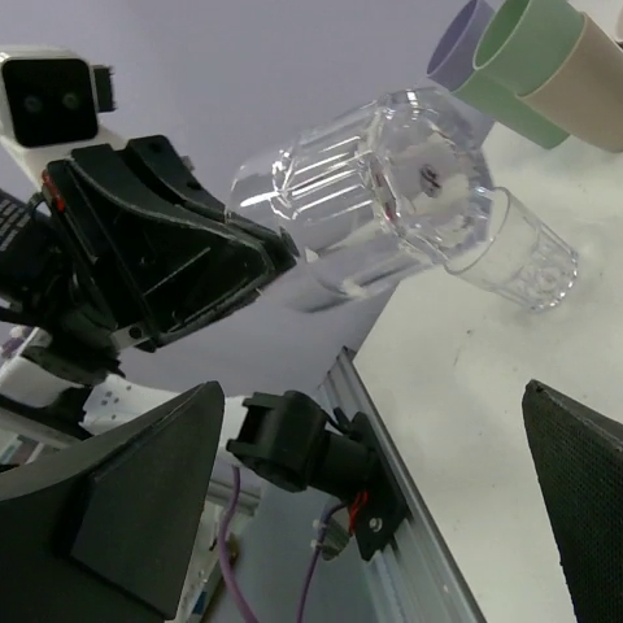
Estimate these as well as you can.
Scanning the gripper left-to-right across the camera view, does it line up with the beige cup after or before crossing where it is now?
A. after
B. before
A
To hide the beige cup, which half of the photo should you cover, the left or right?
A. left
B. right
B
